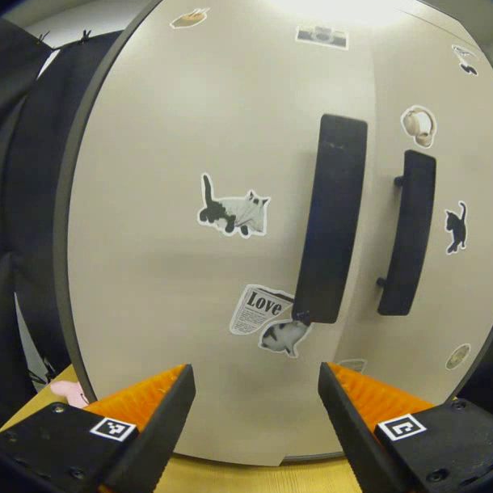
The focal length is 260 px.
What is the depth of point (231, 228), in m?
0.18
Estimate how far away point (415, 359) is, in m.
0.22
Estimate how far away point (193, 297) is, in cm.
18.6
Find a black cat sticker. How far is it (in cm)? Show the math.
Position in the image: (230, 213)
Endpoints: (202, 199), (266, 223)
Apparent span = sqrt((266 - 202)^2 + (223 - 199)^2) = 68 px
Physical span: about 4.9 cm
Distance from the camera = focal length * physical span / apparent span = 260 * 4.9 / 68 = 18.7 cm
